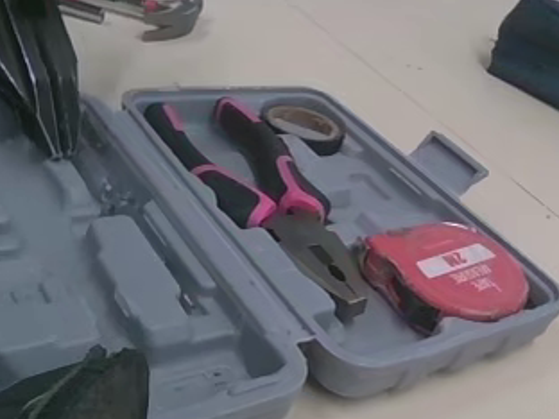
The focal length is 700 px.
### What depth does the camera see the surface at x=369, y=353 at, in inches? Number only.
9.6

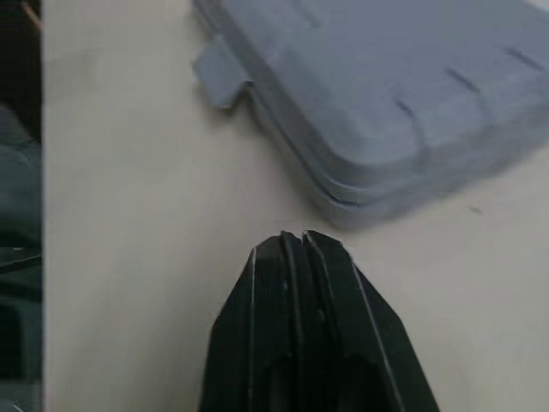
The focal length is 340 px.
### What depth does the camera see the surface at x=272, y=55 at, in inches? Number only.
5.1

